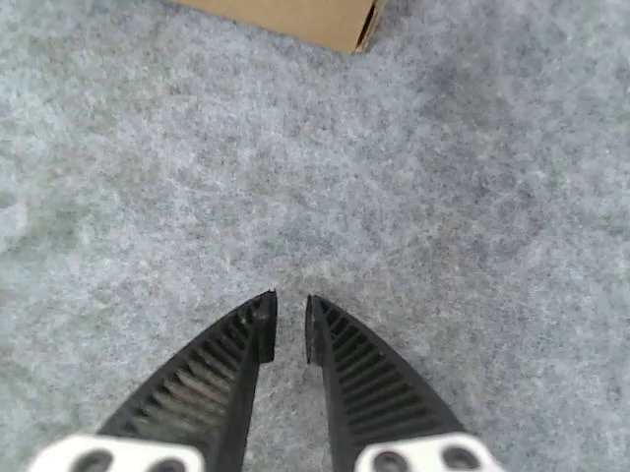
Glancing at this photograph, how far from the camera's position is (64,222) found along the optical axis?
0.134 metres

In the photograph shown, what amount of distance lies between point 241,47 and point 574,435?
0.166 meters

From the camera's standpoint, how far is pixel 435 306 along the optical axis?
0.142 metres

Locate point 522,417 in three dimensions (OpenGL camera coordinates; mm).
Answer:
(63, -58, -142)

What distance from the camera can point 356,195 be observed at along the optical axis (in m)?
0.143

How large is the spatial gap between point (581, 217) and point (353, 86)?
88 millimetres

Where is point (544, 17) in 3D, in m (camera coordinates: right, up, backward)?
(0.076, 0.076, -0.154)

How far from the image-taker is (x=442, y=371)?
0.141 metres

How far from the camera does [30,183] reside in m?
0.134

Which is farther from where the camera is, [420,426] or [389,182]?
[389,182]

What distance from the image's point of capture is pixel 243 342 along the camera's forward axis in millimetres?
109

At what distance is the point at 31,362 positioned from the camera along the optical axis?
0.130 metres

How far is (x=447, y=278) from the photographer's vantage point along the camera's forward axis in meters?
0.143

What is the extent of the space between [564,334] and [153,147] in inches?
5.72

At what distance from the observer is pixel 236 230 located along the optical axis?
0.454 ft

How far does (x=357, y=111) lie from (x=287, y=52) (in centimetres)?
3.0

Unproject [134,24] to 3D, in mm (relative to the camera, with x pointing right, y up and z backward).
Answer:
(-60, 68, -142)

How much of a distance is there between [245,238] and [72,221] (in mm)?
52

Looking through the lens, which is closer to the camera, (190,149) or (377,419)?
(377,419)

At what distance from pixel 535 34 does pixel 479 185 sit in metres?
0.057
